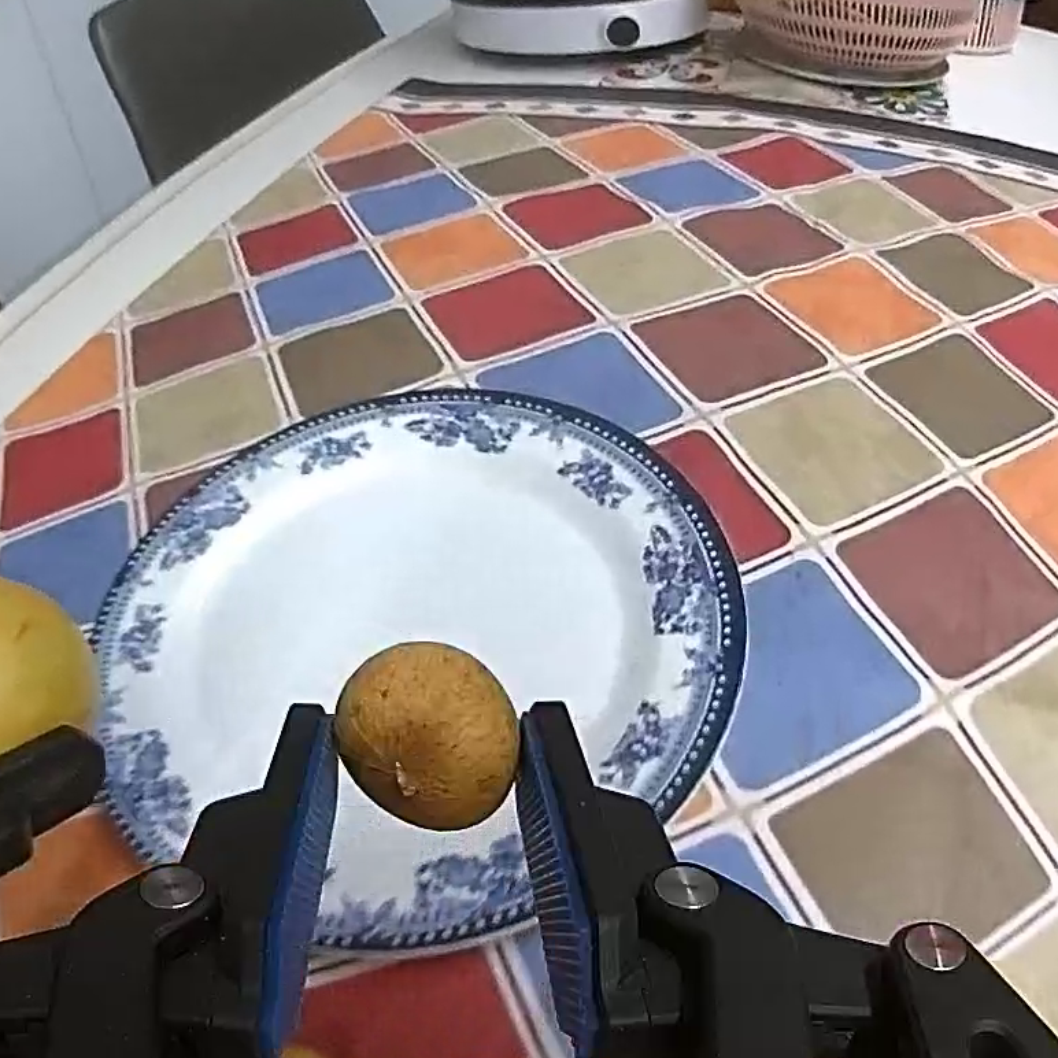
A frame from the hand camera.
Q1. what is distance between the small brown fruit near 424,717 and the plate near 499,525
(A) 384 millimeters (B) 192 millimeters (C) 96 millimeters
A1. B

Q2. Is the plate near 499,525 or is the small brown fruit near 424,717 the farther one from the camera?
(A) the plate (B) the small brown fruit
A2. A

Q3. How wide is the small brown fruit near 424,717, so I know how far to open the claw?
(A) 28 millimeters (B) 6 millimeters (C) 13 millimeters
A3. A

